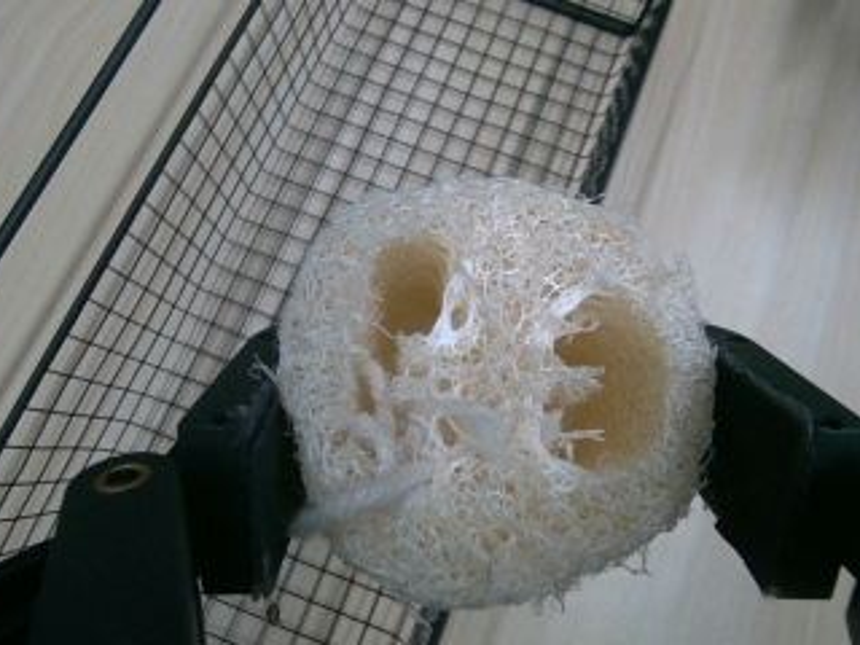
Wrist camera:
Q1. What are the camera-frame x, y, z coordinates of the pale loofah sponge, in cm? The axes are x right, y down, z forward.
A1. (0.6, 0.5, 6.8)

